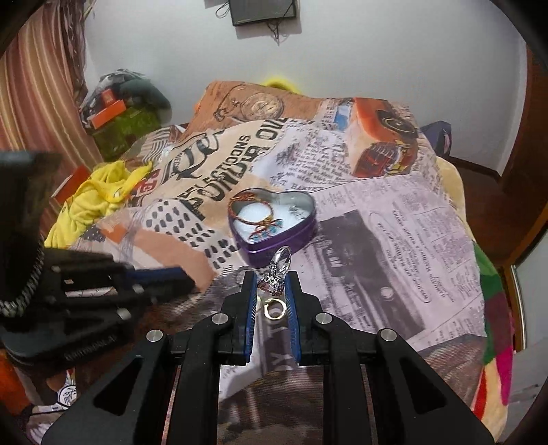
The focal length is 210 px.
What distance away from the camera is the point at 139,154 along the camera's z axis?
0.929 meters

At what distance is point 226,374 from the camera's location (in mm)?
128

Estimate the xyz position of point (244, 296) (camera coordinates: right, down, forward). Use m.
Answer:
(-0.011, 0.033, 0.095)

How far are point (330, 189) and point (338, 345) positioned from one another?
9.92 inches

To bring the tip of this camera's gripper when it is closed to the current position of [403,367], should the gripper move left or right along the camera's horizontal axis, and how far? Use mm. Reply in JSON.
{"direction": "right", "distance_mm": 45}

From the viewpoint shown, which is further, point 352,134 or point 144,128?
point 144,128

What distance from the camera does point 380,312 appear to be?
14.8 cm

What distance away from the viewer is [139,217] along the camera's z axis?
8.87 inches

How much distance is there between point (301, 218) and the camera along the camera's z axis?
22.0 cm

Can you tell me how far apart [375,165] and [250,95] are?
45.8cm

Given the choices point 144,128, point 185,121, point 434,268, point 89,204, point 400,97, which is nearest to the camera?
point 434,268

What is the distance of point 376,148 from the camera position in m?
0.335

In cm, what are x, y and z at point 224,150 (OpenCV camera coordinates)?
(-8.0, -14.2, 37.3)

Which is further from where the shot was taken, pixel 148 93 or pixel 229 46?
pixel 148 93

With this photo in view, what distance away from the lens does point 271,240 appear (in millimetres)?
194

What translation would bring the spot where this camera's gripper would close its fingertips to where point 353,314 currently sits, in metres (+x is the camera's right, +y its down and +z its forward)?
(0.070, 0.036, 0.024)

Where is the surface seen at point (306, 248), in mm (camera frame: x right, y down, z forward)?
(41, 23, 221)

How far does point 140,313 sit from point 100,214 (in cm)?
56.6

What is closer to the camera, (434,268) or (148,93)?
(434,268)

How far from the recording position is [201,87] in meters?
1.262

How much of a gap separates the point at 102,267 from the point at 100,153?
1.867 m

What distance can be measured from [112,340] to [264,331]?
0.117 m

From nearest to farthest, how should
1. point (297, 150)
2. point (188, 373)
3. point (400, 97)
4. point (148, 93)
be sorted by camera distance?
point (188, 373) → point (297, 150) → point (400, 97) → point (148, 93)

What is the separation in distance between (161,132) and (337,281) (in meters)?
1.129

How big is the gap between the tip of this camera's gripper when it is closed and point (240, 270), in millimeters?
85

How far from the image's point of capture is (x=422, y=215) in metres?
0.223

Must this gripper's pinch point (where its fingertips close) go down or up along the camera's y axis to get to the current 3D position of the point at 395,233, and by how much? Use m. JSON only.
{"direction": "up", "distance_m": 0.028}
